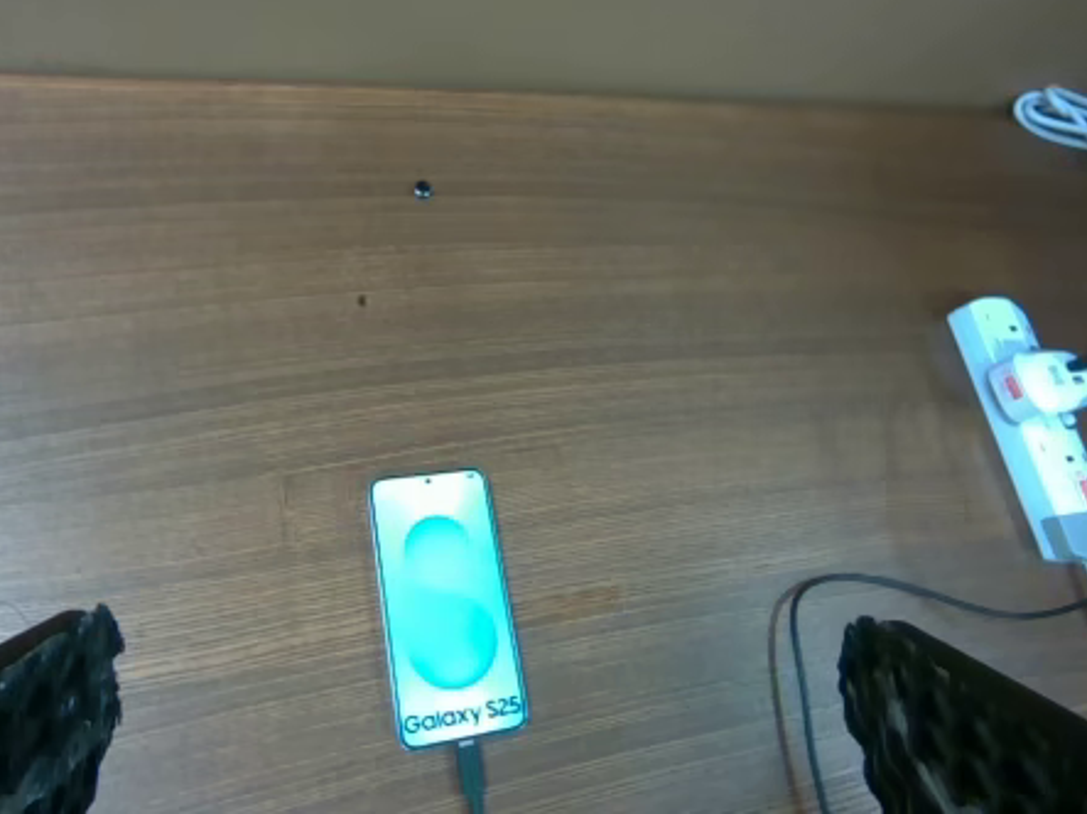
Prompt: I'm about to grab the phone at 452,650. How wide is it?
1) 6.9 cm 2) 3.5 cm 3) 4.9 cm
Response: 1

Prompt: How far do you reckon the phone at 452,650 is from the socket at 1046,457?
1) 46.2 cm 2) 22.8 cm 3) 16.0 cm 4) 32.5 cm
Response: 1

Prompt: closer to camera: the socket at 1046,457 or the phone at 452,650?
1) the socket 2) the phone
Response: 2

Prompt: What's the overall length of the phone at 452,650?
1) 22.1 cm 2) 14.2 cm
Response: 2

